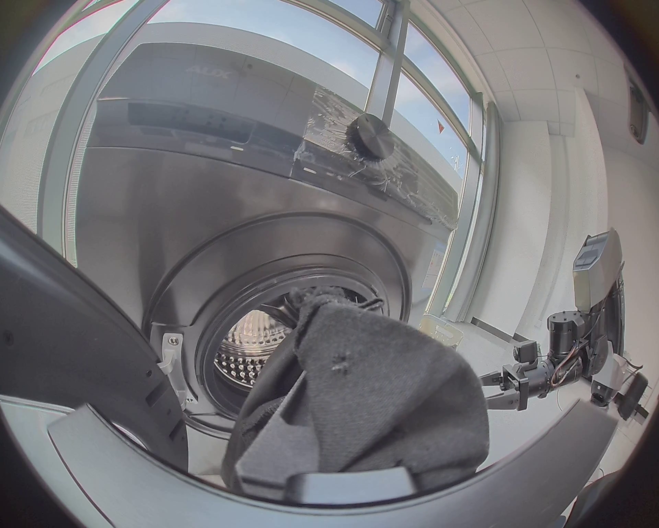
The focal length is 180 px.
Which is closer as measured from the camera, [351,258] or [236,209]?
[236,209]

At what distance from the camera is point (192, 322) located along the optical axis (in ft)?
0.53

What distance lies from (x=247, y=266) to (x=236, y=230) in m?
0.04

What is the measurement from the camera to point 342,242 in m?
0.23

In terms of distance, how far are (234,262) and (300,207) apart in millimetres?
88

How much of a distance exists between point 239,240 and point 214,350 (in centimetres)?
13.7

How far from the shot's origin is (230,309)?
6.94 inches

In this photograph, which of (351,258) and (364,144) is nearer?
(364,144)

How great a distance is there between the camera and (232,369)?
0.31 meters

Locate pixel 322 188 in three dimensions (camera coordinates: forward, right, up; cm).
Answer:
(18.2, -0.8, 8.1)

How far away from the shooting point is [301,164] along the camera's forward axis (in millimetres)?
162

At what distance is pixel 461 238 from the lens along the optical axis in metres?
1.62

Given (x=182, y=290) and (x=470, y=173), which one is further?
(x=470, y=173)

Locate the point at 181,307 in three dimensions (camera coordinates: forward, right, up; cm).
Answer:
(15.1, -15.5, -4.6)

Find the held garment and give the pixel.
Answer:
(371, 392)

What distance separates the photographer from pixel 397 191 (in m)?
0.23

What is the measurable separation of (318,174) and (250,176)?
2.68 inches

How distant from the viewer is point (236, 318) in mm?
182
